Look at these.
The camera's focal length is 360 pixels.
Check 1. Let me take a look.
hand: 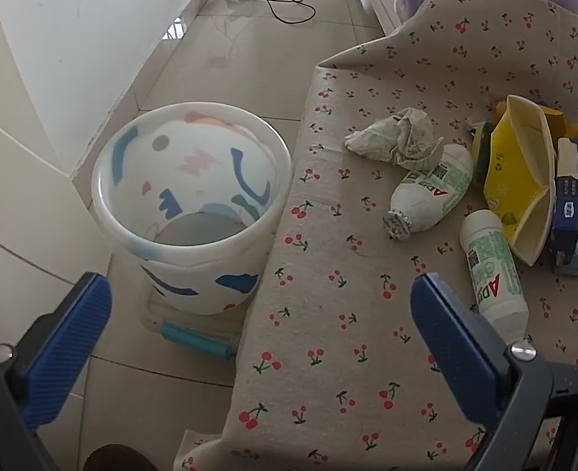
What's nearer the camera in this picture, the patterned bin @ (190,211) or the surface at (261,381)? the surface at (261,381)
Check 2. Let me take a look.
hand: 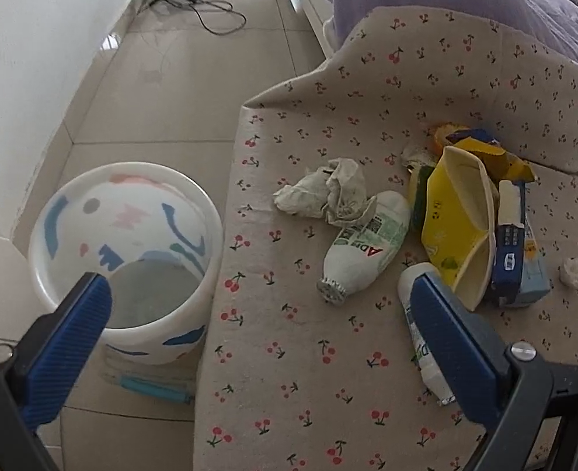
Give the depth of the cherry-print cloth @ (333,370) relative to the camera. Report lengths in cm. approx. 25.6 cm
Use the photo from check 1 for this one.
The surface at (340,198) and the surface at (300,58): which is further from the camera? the surface at (300,58)
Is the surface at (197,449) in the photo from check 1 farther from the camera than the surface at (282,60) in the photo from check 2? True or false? false
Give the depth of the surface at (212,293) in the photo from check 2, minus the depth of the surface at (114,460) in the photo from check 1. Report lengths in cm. -8.9 cm
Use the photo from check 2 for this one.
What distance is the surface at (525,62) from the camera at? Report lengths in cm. approx. 31.6 cm
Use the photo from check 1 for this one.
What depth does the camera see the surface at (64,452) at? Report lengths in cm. approx. 36.9 cm
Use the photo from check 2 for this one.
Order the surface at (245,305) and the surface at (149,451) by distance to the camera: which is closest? the surface at (245,305)
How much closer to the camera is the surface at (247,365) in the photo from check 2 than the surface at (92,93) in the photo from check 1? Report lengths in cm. 34.3 cm
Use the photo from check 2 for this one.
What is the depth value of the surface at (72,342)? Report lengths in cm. approx. 7.8 cm
